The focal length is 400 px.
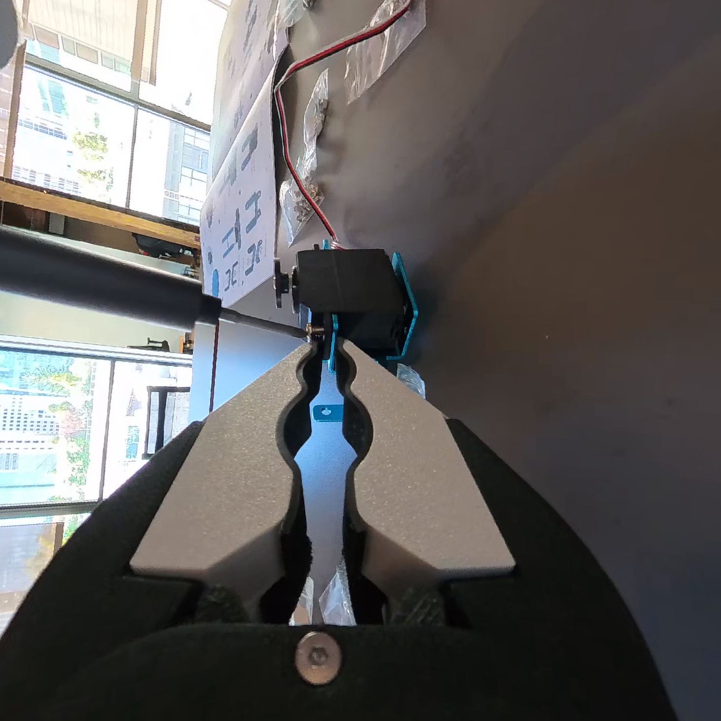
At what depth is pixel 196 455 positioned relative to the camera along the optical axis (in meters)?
0.082

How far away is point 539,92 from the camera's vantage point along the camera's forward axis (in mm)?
138

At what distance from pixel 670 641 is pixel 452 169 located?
0.163m

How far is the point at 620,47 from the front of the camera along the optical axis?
118mm

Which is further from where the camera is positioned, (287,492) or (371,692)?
(287,492)

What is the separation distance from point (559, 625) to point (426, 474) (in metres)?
0.032

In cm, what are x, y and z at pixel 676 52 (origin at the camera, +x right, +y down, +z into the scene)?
(7.5, -7.4, 10.7)

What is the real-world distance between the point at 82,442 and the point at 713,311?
3.691m

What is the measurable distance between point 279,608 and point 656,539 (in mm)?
177

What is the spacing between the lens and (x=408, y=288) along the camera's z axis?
159 millimetres

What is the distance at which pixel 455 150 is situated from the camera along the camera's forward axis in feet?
0.551

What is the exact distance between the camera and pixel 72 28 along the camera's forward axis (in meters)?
3.093

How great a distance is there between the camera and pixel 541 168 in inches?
5.27

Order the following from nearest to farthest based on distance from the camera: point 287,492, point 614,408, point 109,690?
point 109,690, point 287,492, point 614,408

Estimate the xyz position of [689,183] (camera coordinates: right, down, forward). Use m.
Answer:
(0.075, -0.040, 0.100)

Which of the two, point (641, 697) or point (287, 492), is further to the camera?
point (287, 492)

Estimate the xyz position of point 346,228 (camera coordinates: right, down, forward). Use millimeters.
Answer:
(-10, -77, 237)

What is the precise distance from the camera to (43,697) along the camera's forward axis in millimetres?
45

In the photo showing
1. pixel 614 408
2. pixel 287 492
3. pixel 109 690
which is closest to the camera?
pixel 109 690

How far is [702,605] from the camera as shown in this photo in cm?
8.7

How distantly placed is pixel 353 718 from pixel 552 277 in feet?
0.395

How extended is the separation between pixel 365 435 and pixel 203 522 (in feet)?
0.137
